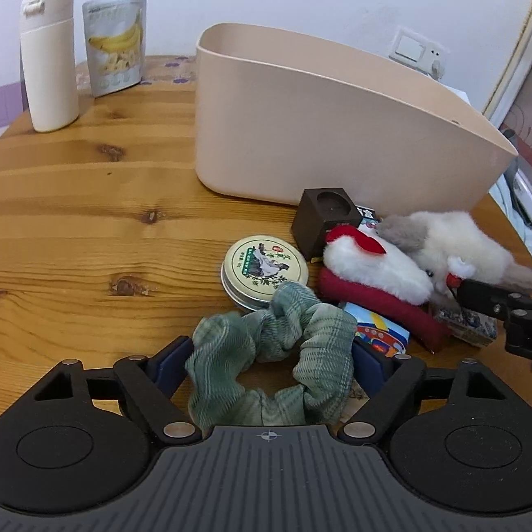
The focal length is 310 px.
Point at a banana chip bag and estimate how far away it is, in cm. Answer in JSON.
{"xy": [114, 26], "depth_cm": 27.5}
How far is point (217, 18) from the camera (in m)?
0.447
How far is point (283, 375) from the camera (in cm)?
16.4
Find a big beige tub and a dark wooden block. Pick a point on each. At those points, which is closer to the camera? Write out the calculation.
Big beige tub: pixel (294, 111), depth ≈ 16.8 cm
Dark wooden block: pixel (323, 209), depth ≈ 19.4 cm
Depths: 16.8 < 19.4
Closer: big beige tub
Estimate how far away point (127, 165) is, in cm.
24.7
